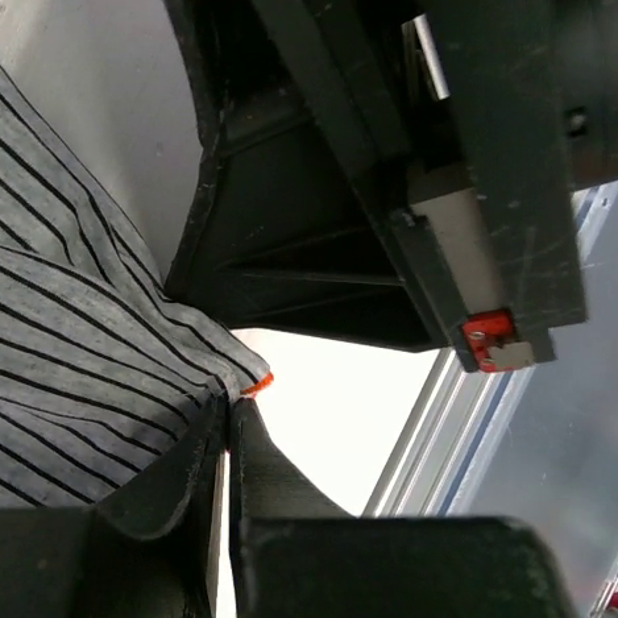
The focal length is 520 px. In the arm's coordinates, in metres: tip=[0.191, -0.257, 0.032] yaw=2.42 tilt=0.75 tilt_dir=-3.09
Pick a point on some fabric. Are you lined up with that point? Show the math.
Fabric: at (17, 368)
Where the gripper would land, going straight down: (218, 393)
Error right in the image ≈ -0.053 m
Error up in the image ≈ 0.018 m
Image right, in the arm's axes = (cos(yaw), sin(yaw)) = (cos(2.42), sin(2.42)) = (-0.751, 0.661)
Image up, in the arm's axes = (-sin(yaw), cos(yaw)) = (-0.661, -0.751)
Move = error right * image right + error up * image up = -0.053 * (-0.751, 0.661) + 0.018 * (-0.661, -0.751) = (0.028, -0.049) m
Goal = tip + move = (0.191, -0.257) + (0.028, -0.049) = (0.219, -0.306) m
Distance to move = sqrt(0.028^2 + (-0.049)^2) = 0.056 m
Lined up (within 0.02 m)? 0.056 >= 0.02, so no
